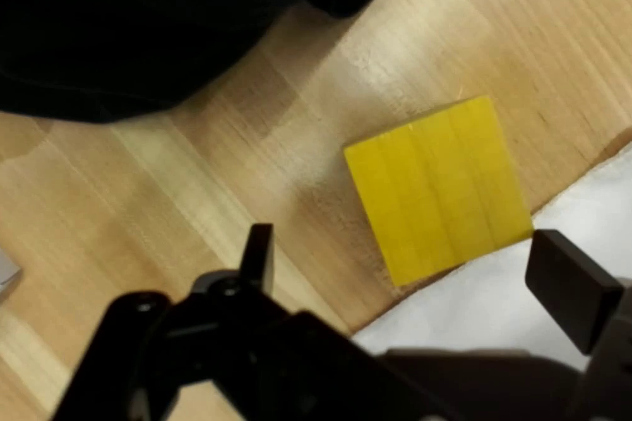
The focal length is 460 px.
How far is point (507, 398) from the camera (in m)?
0.085
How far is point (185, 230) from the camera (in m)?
0.222
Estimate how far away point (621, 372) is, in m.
0.083
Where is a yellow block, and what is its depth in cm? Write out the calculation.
Pixel: (434, 177)
Edges: (369, 218), (511, 163)
Size in the image = sqrt((511 - 369)**2 + (218 - 163)**2) = 152 px
Physical size ~ 4.9 cm
Distance from the camera = focal length * physical size / size in the image = 460 * 4.9 / 152 = 14.8 cm
